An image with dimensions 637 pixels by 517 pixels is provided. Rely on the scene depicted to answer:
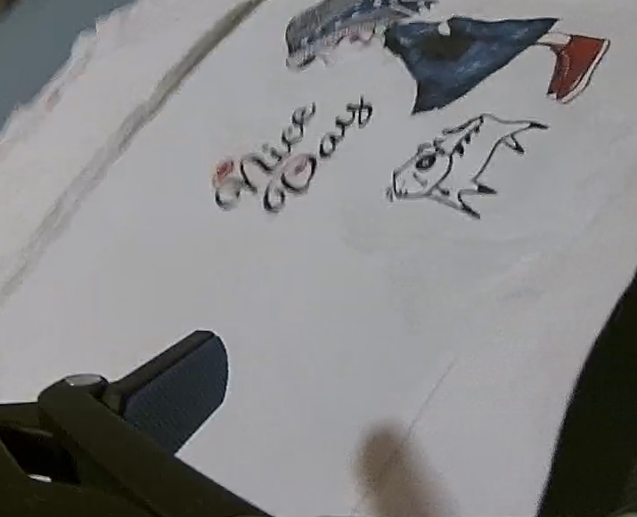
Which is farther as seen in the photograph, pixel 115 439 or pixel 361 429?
pixel 361 429

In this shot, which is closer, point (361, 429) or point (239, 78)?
point (361, 429)

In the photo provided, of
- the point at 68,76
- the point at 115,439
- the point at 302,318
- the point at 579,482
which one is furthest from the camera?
the point at 68,76

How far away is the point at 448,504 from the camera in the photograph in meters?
0.156

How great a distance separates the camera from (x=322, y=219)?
0.245 metres

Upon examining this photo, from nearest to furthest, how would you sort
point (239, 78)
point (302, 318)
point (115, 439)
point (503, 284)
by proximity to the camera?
point (115, 439)
point (503, 284)
point (302, 318)
point (239, 78)

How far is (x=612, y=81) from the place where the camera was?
213 mm

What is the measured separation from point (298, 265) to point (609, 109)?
0.121 meters

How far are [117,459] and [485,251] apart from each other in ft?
0.470

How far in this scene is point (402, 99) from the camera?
0.875ft

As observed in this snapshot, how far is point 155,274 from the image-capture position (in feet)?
0.909

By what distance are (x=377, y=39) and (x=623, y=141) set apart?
0.488ft

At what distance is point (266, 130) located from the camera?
0.995 ft

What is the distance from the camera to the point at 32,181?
0.417m

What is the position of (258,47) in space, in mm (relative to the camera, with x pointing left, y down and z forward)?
(36, -118, 364)

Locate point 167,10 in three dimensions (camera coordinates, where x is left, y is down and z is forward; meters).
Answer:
(0.123, -0.188, 0.484)

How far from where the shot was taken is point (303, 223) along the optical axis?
24.8 cm

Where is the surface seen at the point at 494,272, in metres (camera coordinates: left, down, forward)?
(-0.051, 0.005, 0.192)

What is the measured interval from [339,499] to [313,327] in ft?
0.200

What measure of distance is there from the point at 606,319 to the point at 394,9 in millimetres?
214

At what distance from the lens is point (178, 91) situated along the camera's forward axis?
15.10 inches

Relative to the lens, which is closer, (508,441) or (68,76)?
(508,441)

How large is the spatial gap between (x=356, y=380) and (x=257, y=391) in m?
0.036
